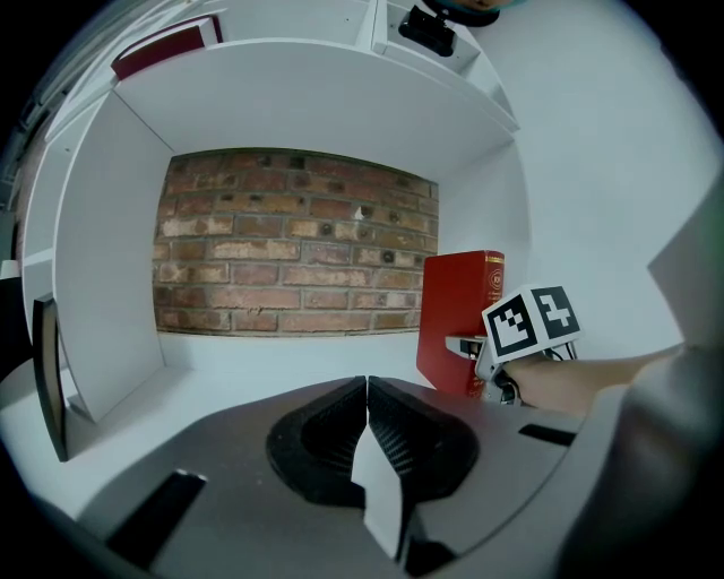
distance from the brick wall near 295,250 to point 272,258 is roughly 0.061 metres
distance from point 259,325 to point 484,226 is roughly 0.558 metres
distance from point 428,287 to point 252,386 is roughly 0.437 metres
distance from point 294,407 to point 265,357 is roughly 0.346 metres
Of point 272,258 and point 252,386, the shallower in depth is point 252,386.
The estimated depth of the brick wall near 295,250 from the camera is 0.392 metres.
